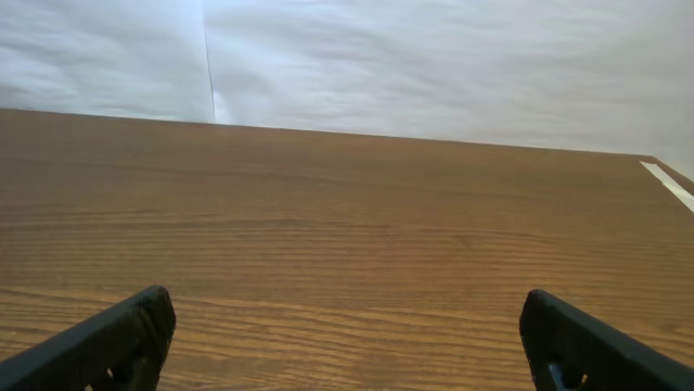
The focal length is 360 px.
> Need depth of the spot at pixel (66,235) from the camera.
14.3 inches
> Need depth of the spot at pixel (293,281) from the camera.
13.1 inches
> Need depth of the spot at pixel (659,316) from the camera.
12.9 inches
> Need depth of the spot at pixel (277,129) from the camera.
24.5 inches
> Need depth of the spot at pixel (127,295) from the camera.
11.9 inches
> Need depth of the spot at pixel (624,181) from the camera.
21.9 inches
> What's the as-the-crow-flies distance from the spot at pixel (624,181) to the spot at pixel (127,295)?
27.1 inches
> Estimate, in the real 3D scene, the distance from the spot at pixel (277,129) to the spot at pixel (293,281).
14.2 inches
